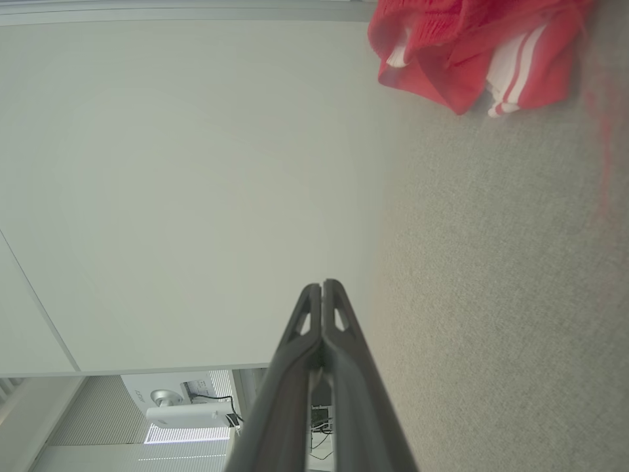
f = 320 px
Distance, the spot at (44,90) to the spot at (476,317)? [millimeters]
869 mm.
How far is the spot at (260,364) from me, looking through this camera? [millimeters]
1071 mm.
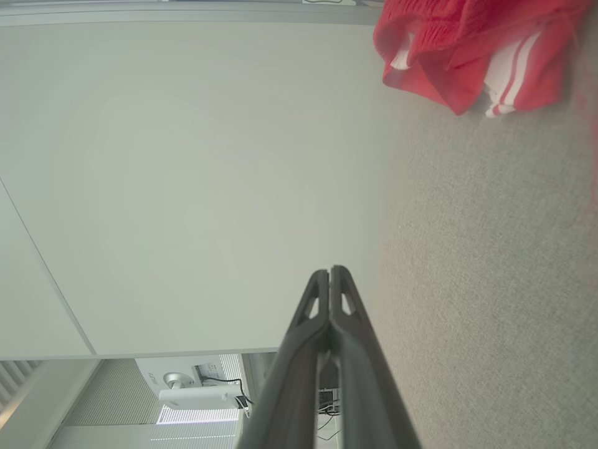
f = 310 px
Distance, the spot at (271,339) to the spot at (50,295)? [millimeters]
664 mm.
How far is the spot at (353,105) from me, looking through this camera? [millimeters]
743 mm.
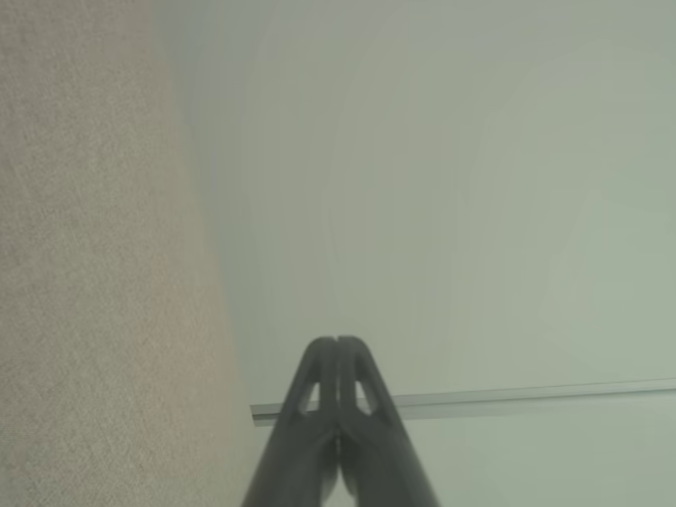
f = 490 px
Distance, the spot at (663,44) to the spot at (0,184)? [millimeters]
782 mm.
How far is the spot at (187,24) from me, looking through this camera? [millimeters]
728 mm.
